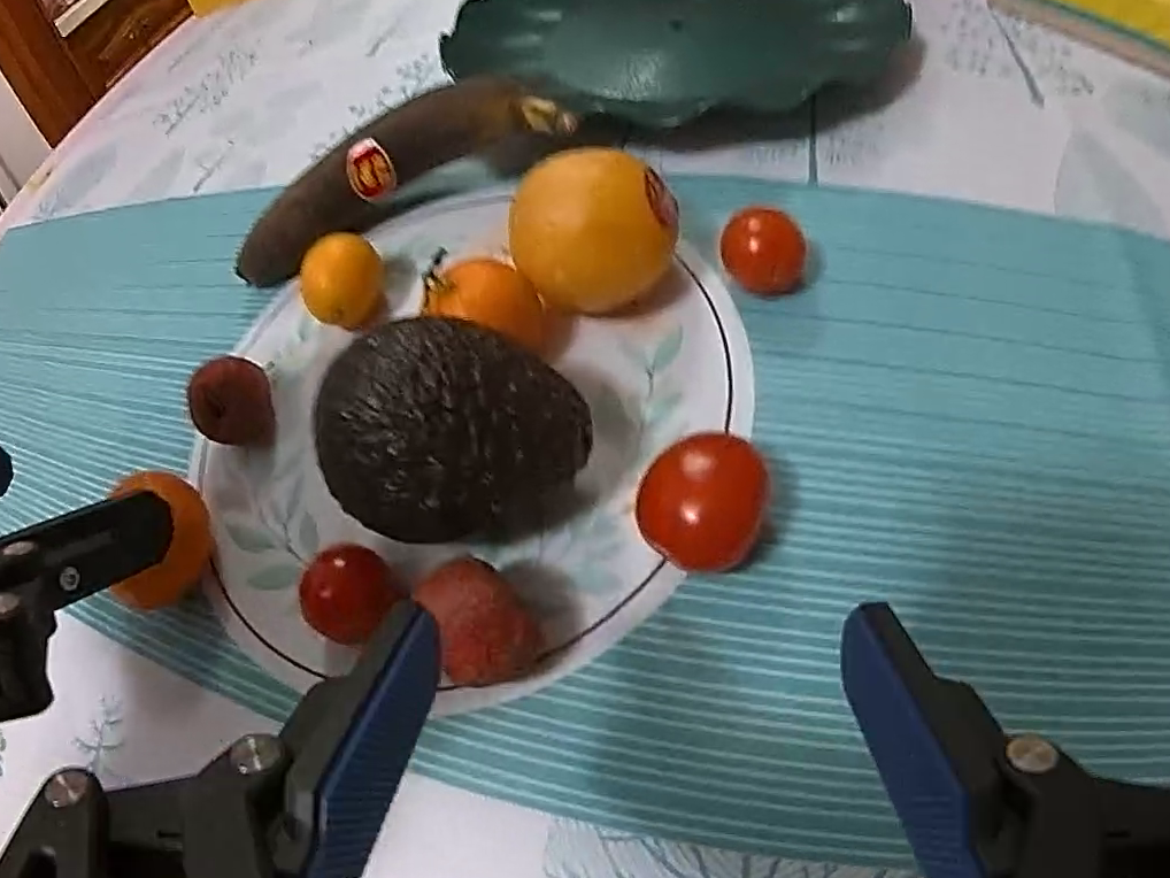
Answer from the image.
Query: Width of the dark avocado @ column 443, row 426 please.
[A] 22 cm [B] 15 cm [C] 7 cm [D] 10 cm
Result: [C] 7 cm
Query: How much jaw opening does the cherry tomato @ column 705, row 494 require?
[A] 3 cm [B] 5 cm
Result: [A] 3 cm
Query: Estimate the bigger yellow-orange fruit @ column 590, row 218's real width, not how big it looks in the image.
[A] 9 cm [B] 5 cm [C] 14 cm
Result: [B] 5 cm
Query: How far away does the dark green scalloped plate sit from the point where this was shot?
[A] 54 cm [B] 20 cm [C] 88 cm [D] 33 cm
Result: [D] 33 cm
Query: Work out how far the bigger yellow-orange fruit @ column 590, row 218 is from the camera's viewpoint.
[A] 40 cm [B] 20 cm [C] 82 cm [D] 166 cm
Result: [B] 20 cm
